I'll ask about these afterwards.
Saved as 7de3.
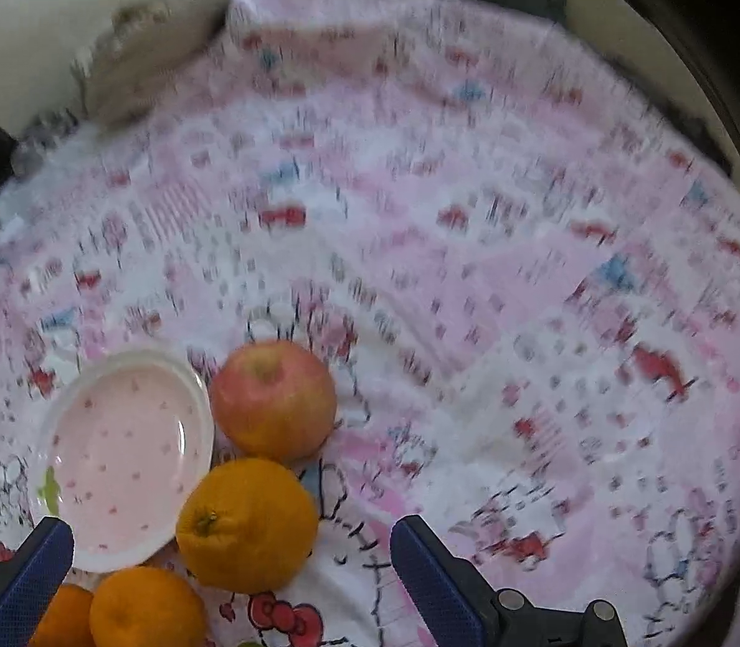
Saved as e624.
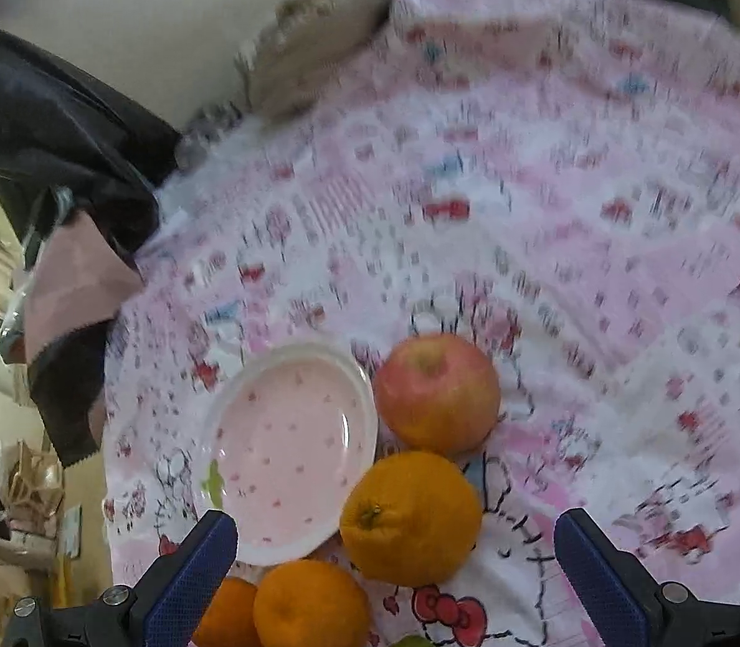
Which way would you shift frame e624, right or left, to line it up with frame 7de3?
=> left
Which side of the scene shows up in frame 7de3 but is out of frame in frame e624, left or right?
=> right
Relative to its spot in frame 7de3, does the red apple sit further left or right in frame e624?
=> right
